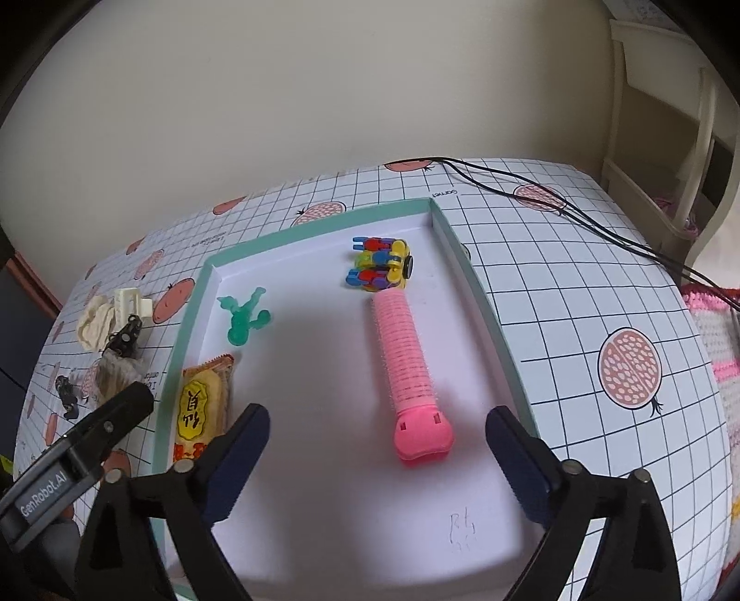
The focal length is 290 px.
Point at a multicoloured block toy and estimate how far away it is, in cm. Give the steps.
Pixel: (384, 264)
Edge pixels: (355, 262), (412, 267)
Size in the image = √((412 − 355)² + (267 − 262)²) = 57 px
Real size ≈ 4.0 cm
Distance = focal length × real size / size in the image = 290 × 4.0 / 57 = 20.4 cm
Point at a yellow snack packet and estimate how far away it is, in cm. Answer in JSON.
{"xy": [204, 397], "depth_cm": 15.8}
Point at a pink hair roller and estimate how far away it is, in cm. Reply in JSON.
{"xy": [422, 435], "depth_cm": 12.3}
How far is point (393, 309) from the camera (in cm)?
17.3
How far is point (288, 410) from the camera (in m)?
0.17
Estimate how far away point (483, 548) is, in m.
0.11
